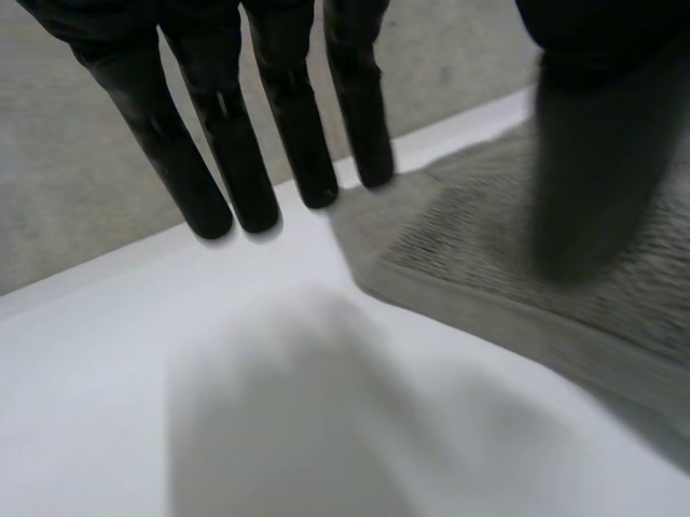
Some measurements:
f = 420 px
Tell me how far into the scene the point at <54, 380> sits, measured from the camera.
approximately 10.2 inches
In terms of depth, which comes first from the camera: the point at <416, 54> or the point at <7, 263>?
the point at <7, 263>
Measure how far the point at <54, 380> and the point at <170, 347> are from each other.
approximately 3.1 inches
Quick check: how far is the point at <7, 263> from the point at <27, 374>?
approximately 13.9 inches
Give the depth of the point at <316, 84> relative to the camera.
approximately 25.0 inches
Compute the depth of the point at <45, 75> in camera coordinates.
approximately 19.9 inches
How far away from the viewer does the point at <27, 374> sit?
approximately 11.0 inches
